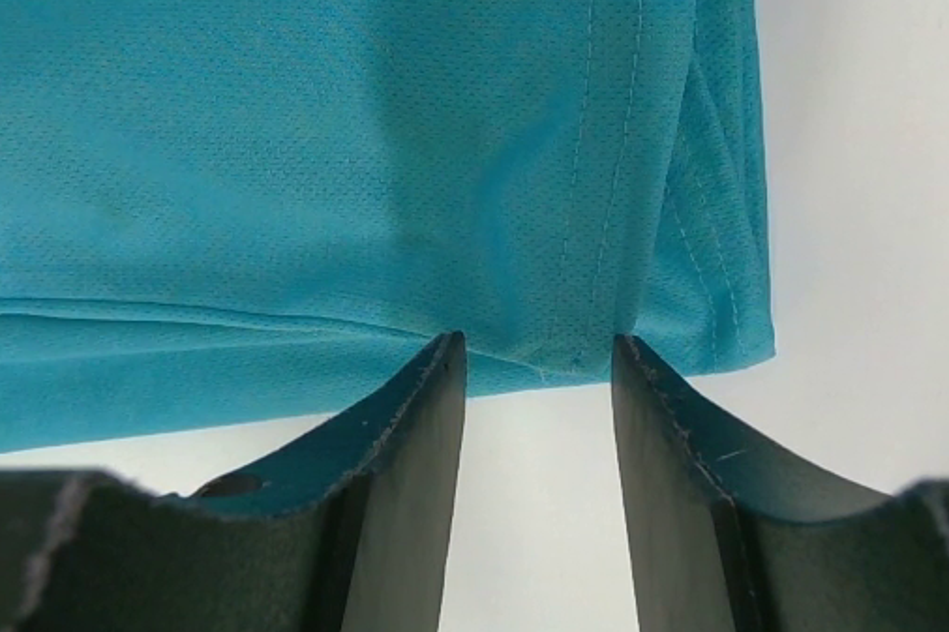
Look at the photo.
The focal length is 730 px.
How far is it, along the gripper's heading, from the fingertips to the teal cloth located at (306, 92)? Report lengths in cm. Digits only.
3.6
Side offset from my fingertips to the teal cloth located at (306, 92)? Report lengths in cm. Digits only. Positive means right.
-4.7
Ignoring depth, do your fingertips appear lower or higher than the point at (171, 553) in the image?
higher
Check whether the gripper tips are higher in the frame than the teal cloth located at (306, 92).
no
